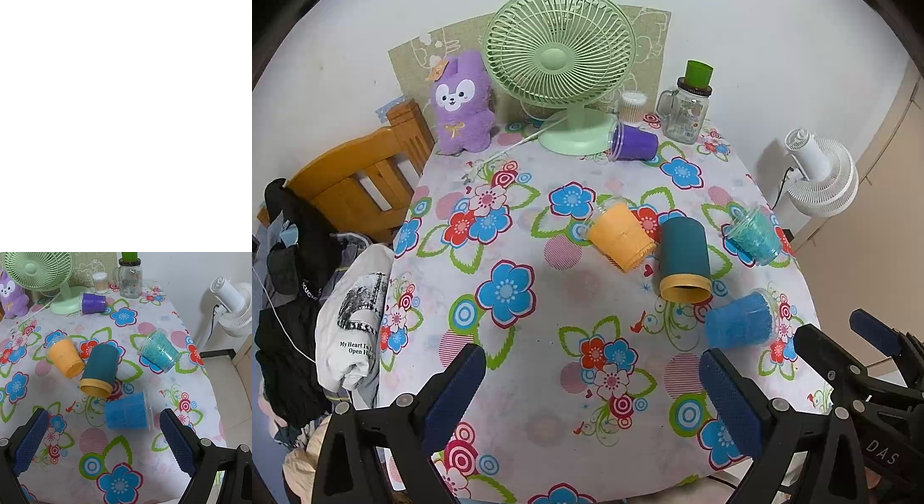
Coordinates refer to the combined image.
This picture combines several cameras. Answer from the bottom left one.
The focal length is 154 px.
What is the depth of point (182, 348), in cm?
36.6
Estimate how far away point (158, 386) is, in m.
0.323
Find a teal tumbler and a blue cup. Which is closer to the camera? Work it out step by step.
Teal tumbler: at (101, 370), depth ≈ 30.1 cm
Blue cup: at (127, 413), depth ≈ 24.2 cm
Depths: 24.2 < 30.1
Closer: blue cup
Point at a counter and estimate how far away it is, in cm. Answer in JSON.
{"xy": [200, 397], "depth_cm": 29.1}
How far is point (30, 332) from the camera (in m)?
0.483
